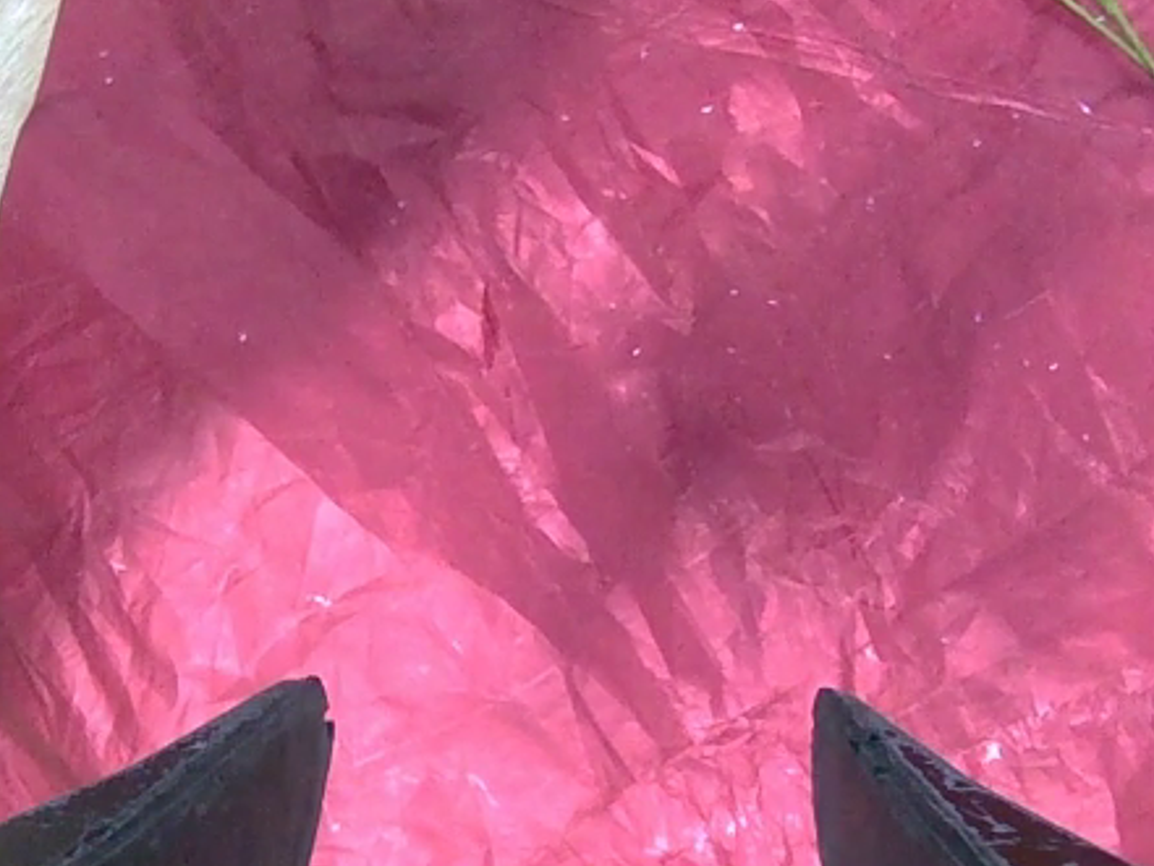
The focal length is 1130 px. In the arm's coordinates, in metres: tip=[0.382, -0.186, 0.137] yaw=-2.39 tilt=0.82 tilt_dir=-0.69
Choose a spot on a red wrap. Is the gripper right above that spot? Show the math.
Red wrap: at (658, 333)
Going straight down, the gripper lands at: (656, 614)
Error right in the picture ≈ 0.000 m
Error up in the picture ≈ 0.064 m
Picture right, in the arm's axes = (cos(yaw), sin(yaw)) = (cos(-2.39), sin(-2.39)) = (-0.731, -0.683)
Picture up, in the arm's axes = (-sin(yaw), cos(yaw)) = (0.683, -0.731)
Move = error right × picture right + error up × picture up = 0.000 × (-0.731, -0.683) + 0.064 × (0.683, -0.731) = (0.044, -0.047) m
Goal = tip + move = (0.382, -0.186) + (0.044, -0.047) = (0.426, -0.233) m
Length of the move = √(0.044² + (-0.047)²) = 0.064 m
Lined up (within 0.02 m)? 0.064 ≥ 0.02, so no
